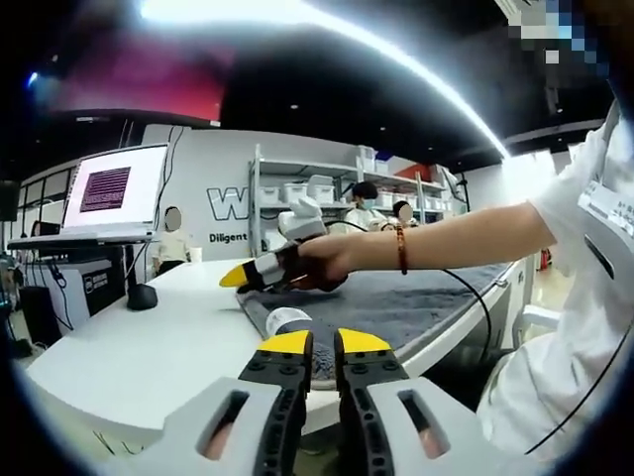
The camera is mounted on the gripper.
1. Which is closer to where the photo was taken from, the surface at (232, 284) or the surface at (186, 234)?
the surface at (232, 284)
2. What's the distance to the surface at (289, 167) from the camera position? Give it in meters.
roughly 2.64 meters
3. is the surface at (345, 207) more distant from the lens than the surface at (207, 358)
yep
4. distance from camera to the surface at (365, 105)? Give it in meters.
roughly 2.63 meters
5. what is distance between the surface at (365, 105) and the surface at (252, 248)
Give it in meters.
roughly 2.66 meters
6. How far does the camera sit from the surface at (252, 248)? Give it in meters.
roughly 2.79 meters
